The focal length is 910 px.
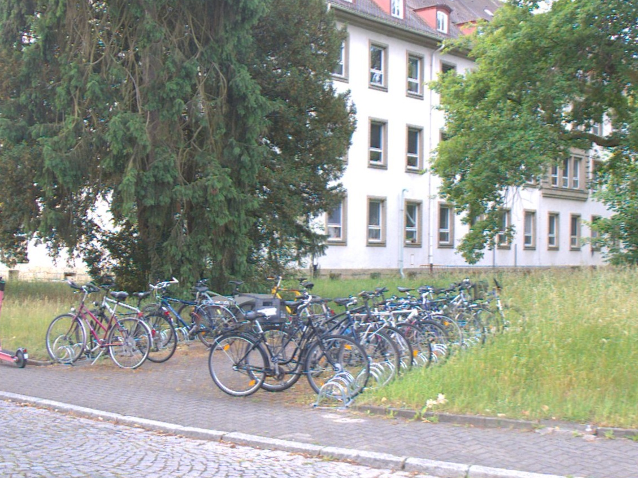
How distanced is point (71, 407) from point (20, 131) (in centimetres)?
1029

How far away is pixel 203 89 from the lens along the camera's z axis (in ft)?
66.0

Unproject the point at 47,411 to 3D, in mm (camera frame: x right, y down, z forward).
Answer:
(-2973, 1795, 9789)

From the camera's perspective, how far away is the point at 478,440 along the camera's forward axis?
8091 mm

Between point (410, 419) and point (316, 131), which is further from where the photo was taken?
point (316, 131)

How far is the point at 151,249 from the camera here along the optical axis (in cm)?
2179

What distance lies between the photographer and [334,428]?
8724 mm

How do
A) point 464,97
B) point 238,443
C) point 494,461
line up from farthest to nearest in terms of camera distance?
point 464,97, point 238,443, point 494,461

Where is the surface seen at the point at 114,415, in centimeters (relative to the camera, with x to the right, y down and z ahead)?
(-212, 175, 935)

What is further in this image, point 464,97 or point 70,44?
point 464,97

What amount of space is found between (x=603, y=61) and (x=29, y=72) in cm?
2288

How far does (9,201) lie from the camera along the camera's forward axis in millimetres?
18723

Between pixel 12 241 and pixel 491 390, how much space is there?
15.7 metres

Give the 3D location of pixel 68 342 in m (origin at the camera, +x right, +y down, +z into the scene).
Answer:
(-3.63, 1.43, 12.96)

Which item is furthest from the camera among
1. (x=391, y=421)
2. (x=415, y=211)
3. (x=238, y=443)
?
(x=415, y=211)

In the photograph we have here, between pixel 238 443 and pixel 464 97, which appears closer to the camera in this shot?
pixel 238 443

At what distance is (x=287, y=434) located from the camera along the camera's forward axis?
836cm

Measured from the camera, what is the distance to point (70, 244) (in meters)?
18.7

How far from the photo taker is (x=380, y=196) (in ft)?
142

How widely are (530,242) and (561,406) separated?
47.1 meters

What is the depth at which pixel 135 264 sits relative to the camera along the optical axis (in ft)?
72.4

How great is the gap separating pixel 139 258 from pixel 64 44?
17.6 feet

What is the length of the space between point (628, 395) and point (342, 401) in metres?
2.88
